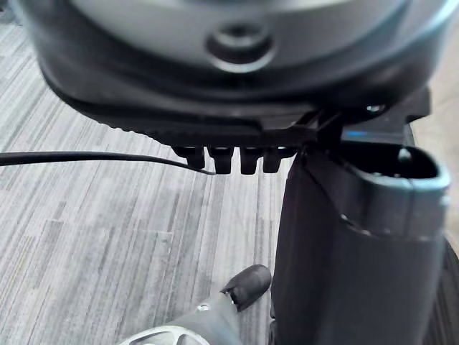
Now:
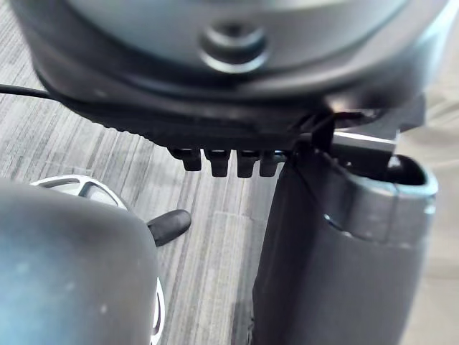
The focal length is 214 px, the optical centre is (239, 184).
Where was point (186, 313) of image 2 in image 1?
out of view
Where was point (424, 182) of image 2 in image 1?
on the gripper
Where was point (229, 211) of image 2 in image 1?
hidden
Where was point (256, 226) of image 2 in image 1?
hidden
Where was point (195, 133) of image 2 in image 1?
on the gripper
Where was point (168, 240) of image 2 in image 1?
[251, 302]
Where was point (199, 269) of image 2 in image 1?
hidden
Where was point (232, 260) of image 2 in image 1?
hidden
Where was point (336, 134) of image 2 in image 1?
moved
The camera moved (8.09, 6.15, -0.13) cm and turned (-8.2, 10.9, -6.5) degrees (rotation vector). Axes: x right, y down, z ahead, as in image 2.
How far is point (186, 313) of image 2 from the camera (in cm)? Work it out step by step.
Match in image 1: out of view, so can't triangulate
Estimated depth ≈ 55.1 cm
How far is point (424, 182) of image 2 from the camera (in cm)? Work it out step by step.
Match in image 1: it moves with the camera, so can't triangulate
Estimated depth ≈ 4.8 cm
